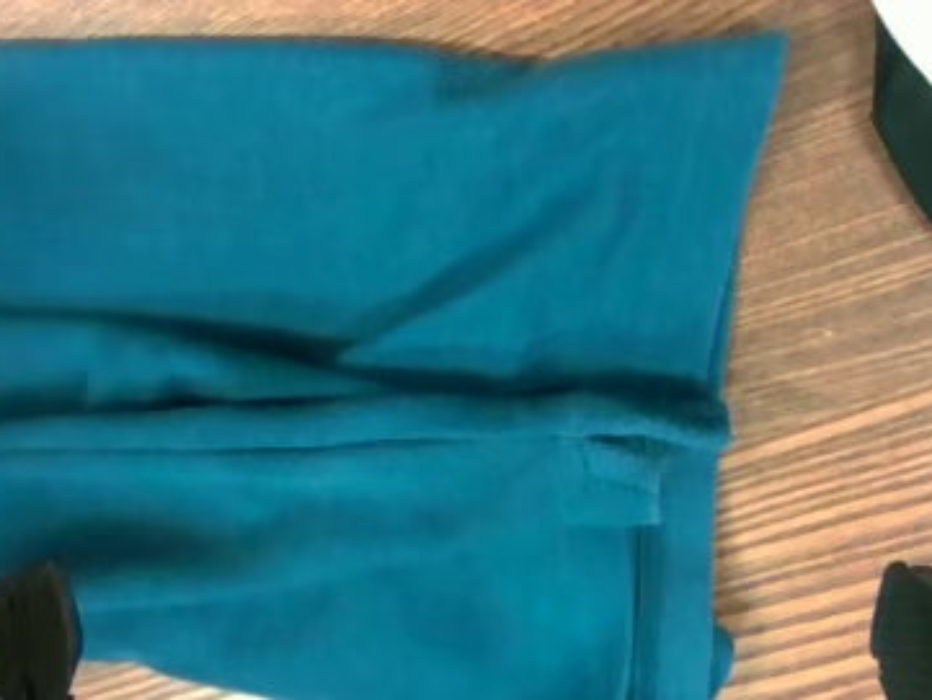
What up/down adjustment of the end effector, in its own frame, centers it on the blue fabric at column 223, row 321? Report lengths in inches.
2.5 down
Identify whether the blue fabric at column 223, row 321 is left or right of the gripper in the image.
left
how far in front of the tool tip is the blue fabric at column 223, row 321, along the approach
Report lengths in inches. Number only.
7.9
